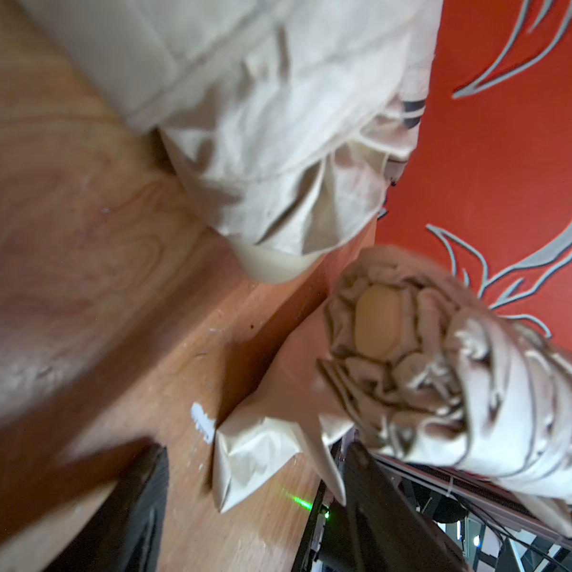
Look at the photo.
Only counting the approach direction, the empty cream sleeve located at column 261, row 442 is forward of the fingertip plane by 0.032 m.
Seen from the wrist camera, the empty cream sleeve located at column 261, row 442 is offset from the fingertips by 0.004 m right.
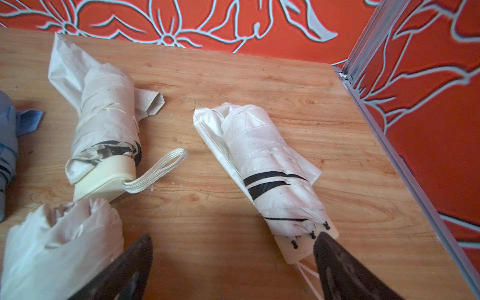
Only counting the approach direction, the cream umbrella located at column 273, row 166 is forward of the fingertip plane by 0.075 m.
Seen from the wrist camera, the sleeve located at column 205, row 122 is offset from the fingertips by 0.041 m left.
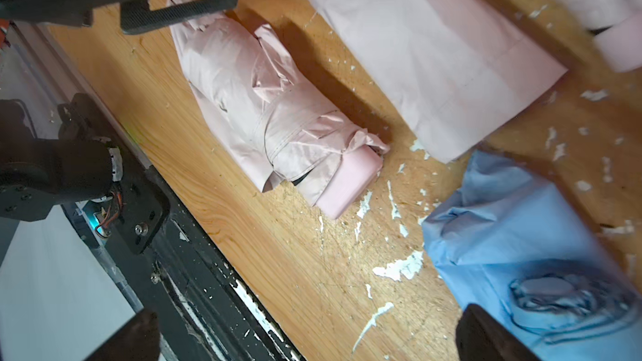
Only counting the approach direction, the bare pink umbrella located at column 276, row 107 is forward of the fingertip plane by 0.141 m.
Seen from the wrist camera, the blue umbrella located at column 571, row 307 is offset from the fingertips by 0.121 m right.
